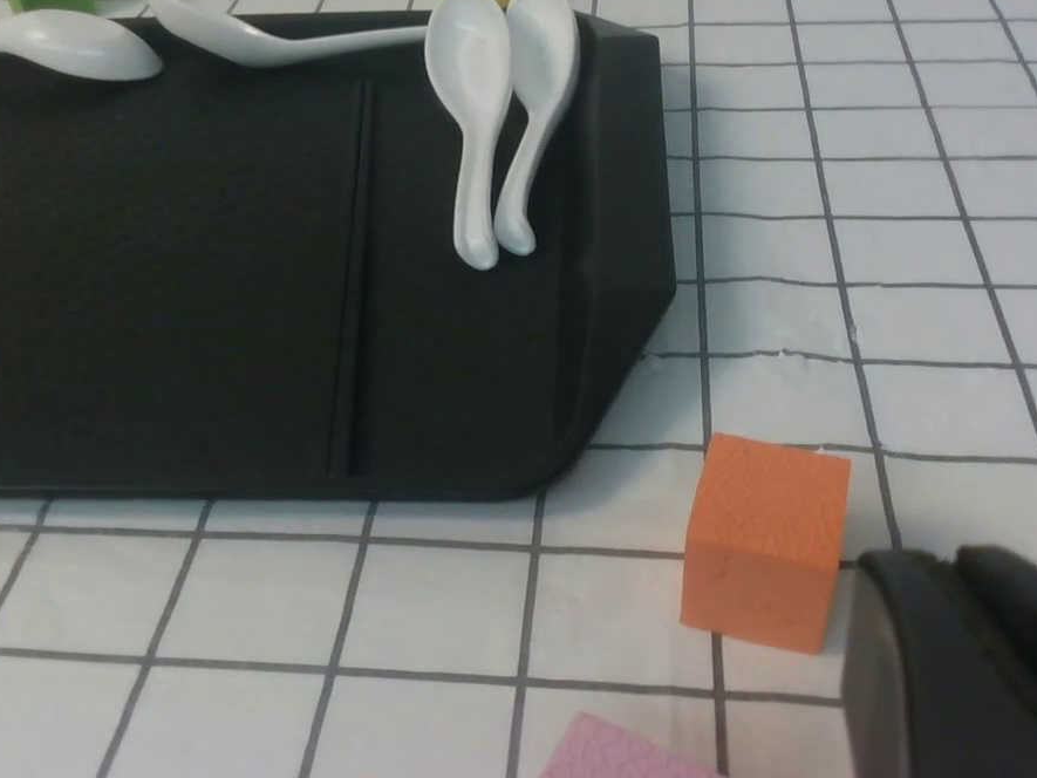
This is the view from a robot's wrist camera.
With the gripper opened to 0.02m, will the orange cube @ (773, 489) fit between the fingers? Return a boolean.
false
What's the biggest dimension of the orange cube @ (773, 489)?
Somewhere around 5cm.
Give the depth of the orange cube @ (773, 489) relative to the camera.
24cm from the camera.
